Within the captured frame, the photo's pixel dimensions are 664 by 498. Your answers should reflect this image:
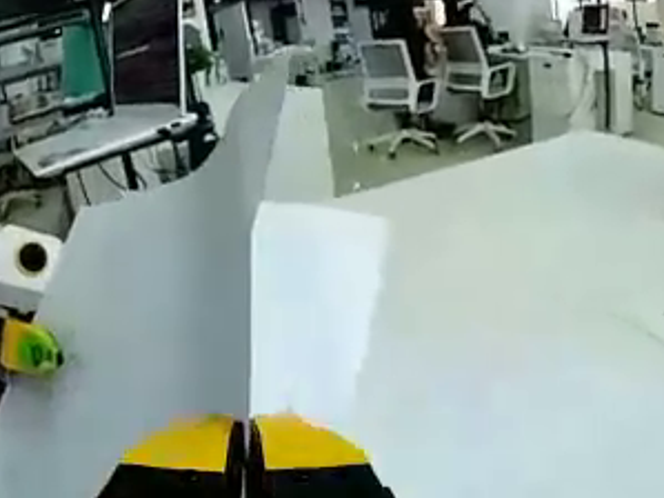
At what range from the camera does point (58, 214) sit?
10.182 ft

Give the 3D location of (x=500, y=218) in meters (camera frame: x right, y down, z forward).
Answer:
(0.217, -0.034, 0.570)

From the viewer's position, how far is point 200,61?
2906mm

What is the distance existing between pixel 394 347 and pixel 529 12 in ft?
19.279

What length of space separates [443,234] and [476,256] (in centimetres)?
6.6

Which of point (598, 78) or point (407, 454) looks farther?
point (598, 78)

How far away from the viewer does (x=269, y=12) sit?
456.6 centimetres

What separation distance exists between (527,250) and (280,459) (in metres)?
0.461

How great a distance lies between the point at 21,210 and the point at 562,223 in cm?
402.1

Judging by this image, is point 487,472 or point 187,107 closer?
point 487,472

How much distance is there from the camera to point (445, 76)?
356.4cm

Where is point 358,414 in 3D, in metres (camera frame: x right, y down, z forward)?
(0.021, 0.113, 0.307)

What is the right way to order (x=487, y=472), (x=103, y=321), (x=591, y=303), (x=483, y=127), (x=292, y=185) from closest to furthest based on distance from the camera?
(x=103, y=321)
(x=487, y=472)
(x=591, y=303)
(x=292, y=185)
(x=483, y=127)

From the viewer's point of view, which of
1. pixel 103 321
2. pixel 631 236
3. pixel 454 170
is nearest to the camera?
pixel 103 321

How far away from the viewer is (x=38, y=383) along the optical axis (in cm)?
21.9

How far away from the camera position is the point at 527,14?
4.867m

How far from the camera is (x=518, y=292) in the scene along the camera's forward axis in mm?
421

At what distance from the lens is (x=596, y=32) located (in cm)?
263.8

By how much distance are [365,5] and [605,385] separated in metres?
5.083

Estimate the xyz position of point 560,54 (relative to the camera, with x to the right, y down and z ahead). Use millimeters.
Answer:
(1711, -1317, 2877)

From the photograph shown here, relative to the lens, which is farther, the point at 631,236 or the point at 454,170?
the point at 454,170

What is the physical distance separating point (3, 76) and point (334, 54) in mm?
3611

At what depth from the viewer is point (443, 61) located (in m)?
3.505
